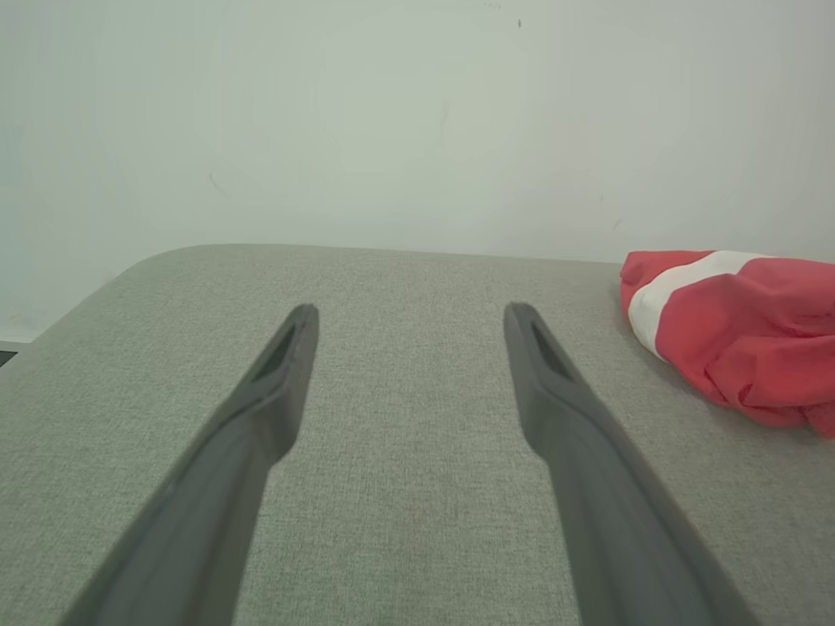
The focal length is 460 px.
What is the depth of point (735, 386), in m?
0.274
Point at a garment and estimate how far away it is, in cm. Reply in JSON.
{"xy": [802, 339], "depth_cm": 25.2}
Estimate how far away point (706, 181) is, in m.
0.633
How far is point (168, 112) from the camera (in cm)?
61.5
